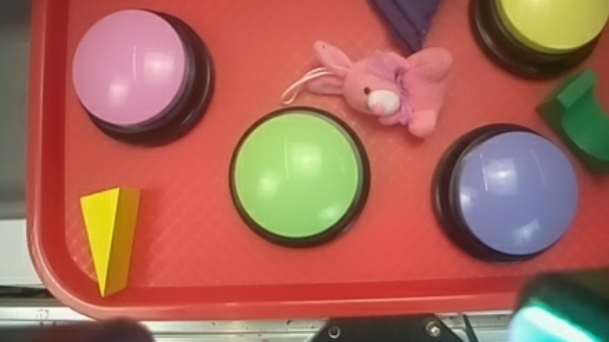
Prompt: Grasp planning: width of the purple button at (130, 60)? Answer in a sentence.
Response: I'd estimate 7.4 cm.

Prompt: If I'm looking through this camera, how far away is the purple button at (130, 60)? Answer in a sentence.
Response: That's 27.7 cm.

